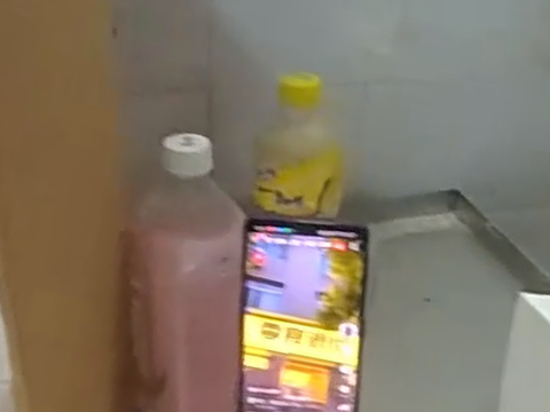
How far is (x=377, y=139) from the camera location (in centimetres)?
80.5

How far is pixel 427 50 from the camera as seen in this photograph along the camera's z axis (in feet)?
2.509

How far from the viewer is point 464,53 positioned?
2.520 feet

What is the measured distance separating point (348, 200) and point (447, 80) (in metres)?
0.157

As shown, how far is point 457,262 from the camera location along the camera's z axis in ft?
2.475

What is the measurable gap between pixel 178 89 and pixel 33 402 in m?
0.399

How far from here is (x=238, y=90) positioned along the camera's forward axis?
753mm

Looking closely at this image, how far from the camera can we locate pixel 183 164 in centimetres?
50.1

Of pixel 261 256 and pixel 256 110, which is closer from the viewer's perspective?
pixel 261 256

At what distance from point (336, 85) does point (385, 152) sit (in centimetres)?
9.0

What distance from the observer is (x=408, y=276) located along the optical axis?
29.62 inches

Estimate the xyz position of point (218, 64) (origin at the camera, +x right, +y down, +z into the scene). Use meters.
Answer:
(-0.051, -0.128, 0.737)

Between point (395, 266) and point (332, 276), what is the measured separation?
301mm

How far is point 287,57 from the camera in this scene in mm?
749

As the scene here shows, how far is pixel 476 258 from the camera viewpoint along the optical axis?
752 millimetres

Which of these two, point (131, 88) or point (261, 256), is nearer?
point (261, 256)

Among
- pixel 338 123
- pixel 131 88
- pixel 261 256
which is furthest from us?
pixel 338 123

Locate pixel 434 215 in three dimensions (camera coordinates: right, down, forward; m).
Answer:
(0.167, 0.010, 0.827)

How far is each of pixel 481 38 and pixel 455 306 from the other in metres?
0.258

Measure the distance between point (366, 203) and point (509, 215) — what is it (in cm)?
15.1

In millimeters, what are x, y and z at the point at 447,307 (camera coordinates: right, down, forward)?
(154, 91, 708)

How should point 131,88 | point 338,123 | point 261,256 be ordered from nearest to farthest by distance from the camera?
point 261,256 → point 131,88 → point 338,123
